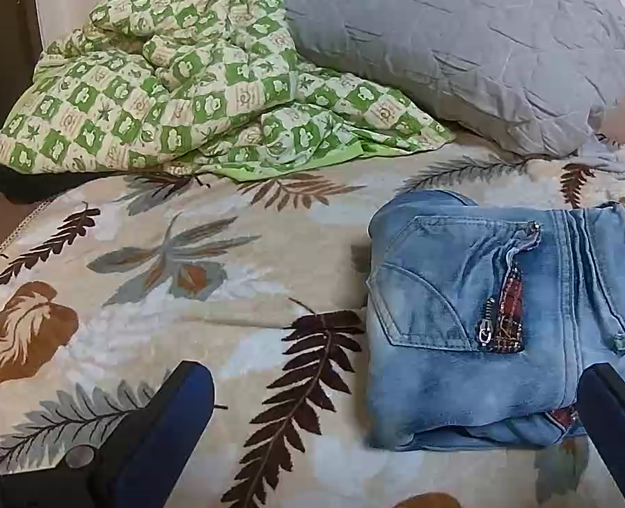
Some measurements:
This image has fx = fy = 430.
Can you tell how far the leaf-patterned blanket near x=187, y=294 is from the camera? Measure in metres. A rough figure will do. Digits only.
0.38
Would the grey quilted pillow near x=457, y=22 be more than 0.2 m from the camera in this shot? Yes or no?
yes
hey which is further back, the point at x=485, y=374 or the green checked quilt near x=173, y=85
green checked quilt near x=173, y=85
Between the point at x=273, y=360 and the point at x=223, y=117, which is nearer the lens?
point at x=273, y=360
